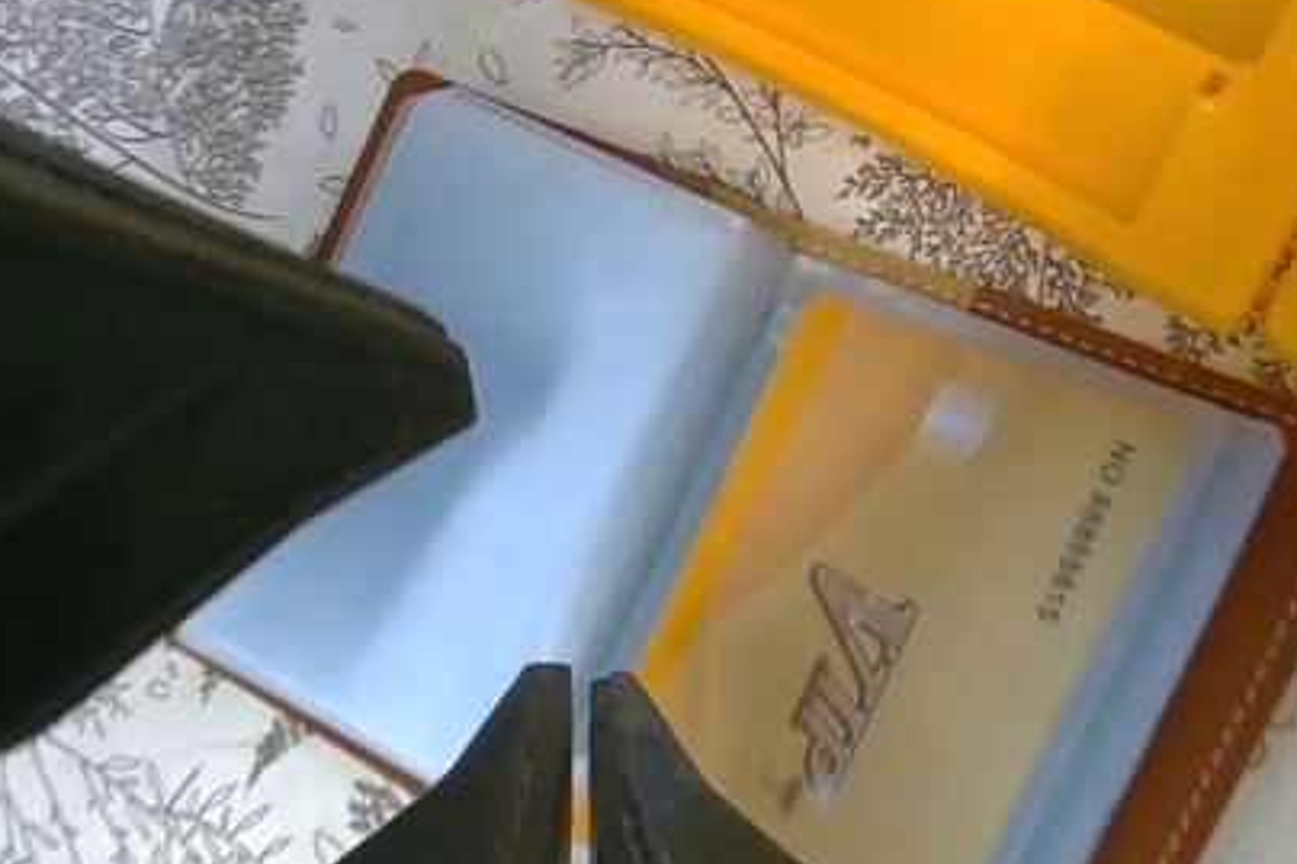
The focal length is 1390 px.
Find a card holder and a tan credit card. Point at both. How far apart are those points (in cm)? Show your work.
Card holder: pixel (717, 354), depth ≈ 20.0 cm
Tan credit card: pixel (945, 493), depth ≈ 18.5 cm
Gap in the image plane ≈ 3.5 cm
Depth gap = 20.0 − 18.5 = 1.5 cm
Total distance = √(gap in the image plane² + depth gap²) = √(3.5² + 1.5²) = 3.8 cm
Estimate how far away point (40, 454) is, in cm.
13.8
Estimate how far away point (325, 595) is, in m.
0.21
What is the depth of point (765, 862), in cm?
9.2
